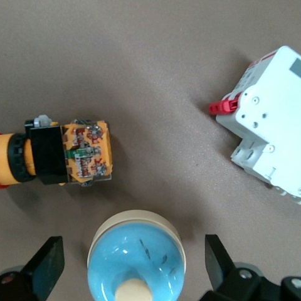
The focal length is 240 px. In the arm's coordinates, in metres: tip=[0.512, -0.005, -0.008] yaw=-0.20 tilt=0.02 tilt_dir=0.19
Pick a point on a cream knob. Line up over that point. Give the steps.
Cream knob: at (134, 291)
Where the gripper would land: (134, 239)
Gap right in the image ≈ 0.002 m
Gap up in the image ≈ -0.010 m
Image right, in the arm's axes = (cos(yaw), sin(yaw)) = (cos(-0.20), sin(-0.20)) = (0.980, -0.199)
Image up, in the arm's axes = (-sin(yaw), cos(yaw)) = (0.199, 0.980)
Move = gap right × image right + gap up × image up = 0.002 × (0.980, -0.199) + (-0.010) × (0.199, 0.980) = (0.000, -0.010) m
New position = tip + move = (0.512, -0.005) + (0.000, -0.010) = (0.512, -0.015) m
Distance to move = √(0.000² + (-0.010)²) = 0.010 m
Lined up already (within 0.02 m)? 0.010 < 0.02, so yes
